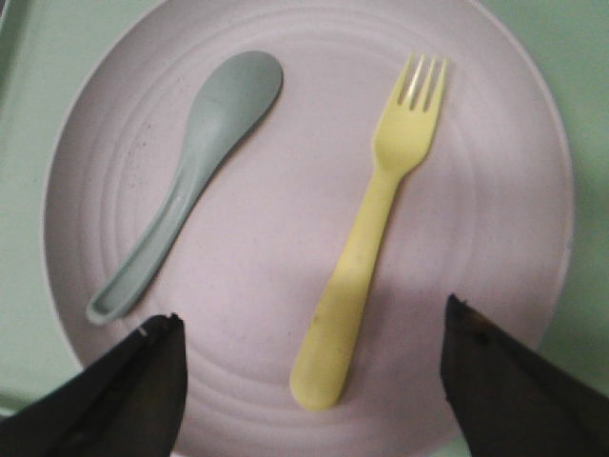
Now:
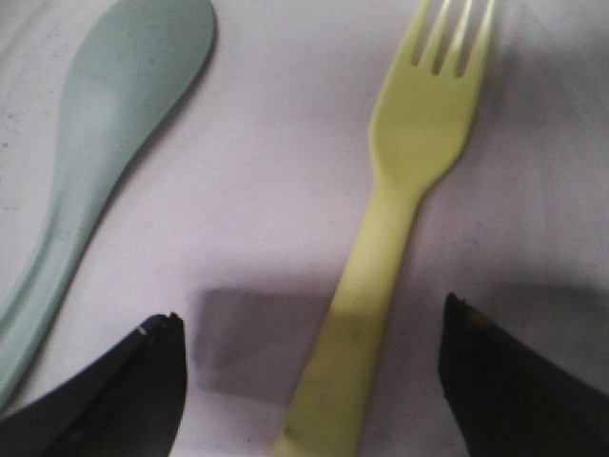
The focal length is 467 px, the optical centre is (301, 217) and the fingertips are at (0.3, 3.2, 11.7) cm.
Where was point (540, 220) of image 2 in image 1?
[471, 210]
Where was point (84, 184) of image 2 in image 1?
[198, 164]
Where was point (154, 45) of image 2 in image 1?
[248, 85]
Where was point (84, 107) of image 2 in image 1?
[204, 118]
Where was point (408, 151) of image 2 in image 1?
[394, 152]
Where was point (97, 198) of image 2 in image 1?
[204, 175]
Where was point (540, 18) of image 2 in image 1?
[472, 82]
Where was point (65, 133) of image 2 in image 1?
[190, 132]
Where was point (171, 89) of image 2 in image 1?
[255, 112]
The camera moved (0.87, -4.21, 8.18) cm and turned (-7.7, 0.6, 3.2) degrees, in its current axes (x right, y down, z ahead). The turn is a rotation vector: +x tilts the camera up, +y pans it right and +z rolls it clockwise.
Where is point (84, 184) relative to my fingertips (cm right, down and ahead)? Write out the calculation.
In image 1: (198, 164)
Lens distortion: small
With the camera's turn undone = (198, 164) rotated by (7.7, -0.6, -3.2) degrees = (186, 105)
Disparity in x = 186 - 84 = 102 px
Pixels from centre = 186 - 301 = -115 px
Depth = (focal length * move right - pixels from centre * move ahead) / disparity = (467 * 0.87 - (-115) * 8.18) / 102 = (406.29 - (-940.7)) / 102 = 1346.99 / 102 = 13.2 cm
Right of the camera = (x - centre x) * depth / focal length = (84 - 301) * 13.2 / 467 = -6.1 cm
Down from the camera = (y - centre y) * depth / focal length = (184 - 217) * 13.2 / 467 = -0.9 cm
Offset = (right, down, depth) - fingertips = (-6.1, -0.9, 13.2) - (0.3, 3.2, 11.7) = (-6.4, -4.1, 1.5) cm
Between the fingers? no
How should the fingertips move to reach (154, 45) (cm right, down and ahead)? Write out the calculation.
In image 1: (248, 85)
Lens distortion: small
With the camera's turn undone = (248, 85) rotated by (7.7, -0.6, -3.2) degrees = (231, 17)
Disparity in x = 231 - 154 = 77 px
Pixels from centre = 231 - 301 = -70 px
Depth = (focal length * move right - pixels from centre * move ahead) / disparity = (467 * 0.87 - (-70) * 8.18) / 77 = (406.29 - (-572.6)) / 77 = 978.89 / 77 = 12.7 cm
Right of the camera = (x - centre x) * depth / focal length = (154 - 301) * 12.7 / 467 = -4.0 cm
Down from the camera = (y - centre y) * depth / focal length = (45 - 217) * 12.7 / 467 = -4.7 cm
Offset = (right, down, depth) - fingertips = (-4.0, -4.7, 12.7) - (0.3, 3.2, 11.7) = (-4.3, -7.9, 1.0) cm
Between the fingers? no
